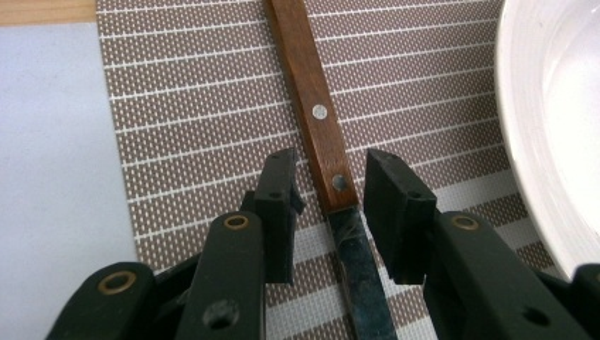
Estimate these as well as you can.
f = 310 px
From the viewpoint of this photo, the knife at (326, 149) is 11.6 centimetres away.
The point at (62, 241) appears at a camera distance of 9.9 centimetres.
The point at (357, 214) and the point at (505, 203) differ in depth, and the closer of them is the point at (357, 214).
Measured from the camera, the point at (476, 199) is 13.3 centimetres away.
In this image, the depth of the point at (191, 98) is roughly 11.9 centimetres.
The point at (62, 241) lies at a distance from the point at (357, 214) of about 10.0 centimetres.
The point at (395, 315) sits 11.5 centimetres from the camera.
